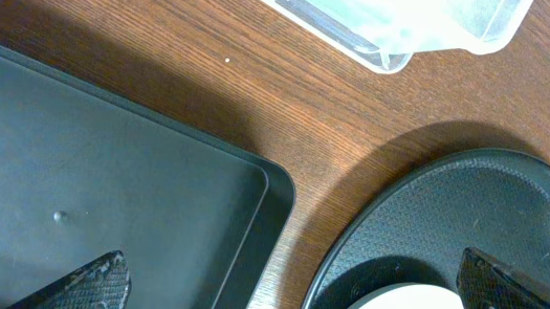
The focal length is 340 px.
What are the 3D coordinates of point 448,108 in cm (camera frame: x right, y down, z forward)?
(16.0, -4.2, 30.2)

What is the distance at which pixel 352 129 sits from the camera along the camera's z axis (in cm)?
28.2

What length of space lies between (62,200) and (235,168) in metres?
0.12

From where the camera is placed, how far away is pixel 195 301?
0.27 m

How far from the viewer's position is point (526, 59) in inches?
12.51

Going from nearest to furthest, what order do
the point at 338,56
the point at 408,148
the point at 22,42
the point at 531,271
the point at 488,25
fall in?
1. the point at 488,25
2. the point at 22,42
3. the point at 338,56
4. the point at 408,148
5. the point at 531,271

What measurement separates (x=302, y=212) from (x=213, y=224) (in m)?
0.07

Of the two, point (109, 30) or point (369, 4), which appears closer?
point (109, 30)

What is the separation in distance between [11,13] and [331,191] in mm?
250

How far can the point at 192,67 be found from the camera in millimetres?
245

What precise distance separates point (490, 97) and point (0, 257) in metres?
0.41

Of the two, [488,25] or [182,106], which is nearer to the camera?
[488,25]

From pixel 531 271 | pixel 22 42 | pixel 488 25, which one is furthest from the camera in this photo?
pixel 531 271

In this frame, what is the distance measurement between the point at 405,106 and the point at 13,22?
289 mm

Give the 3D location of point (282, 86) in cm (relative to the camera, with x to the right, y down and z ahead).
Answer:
(0.6, -5.3, 26.3)

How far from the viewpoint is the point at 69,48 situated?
226 millimetres

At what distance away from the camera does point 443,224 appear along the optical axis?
314 millimetres

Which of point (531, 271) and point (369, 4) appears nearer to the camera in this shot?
point (369, 4)

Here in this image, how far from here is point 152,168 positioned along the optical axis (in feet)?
0.81

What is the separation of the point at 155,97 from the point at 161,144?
0.107 feet

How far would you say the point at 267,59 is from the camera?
0.844 feet

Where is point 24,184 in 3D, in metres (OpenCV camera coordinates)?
(-0.161, 0.020, 0.229)

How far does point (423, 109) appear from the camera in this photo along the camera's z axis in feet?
0.97
